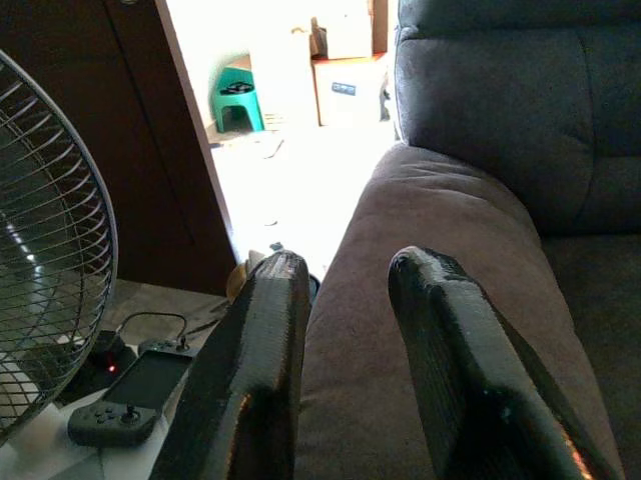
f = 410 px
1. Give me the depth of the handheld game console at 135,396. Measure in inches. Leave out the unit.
20.8
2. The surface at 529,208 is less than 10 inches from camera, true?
no
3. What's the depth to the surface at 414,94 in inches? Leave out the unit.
26.6
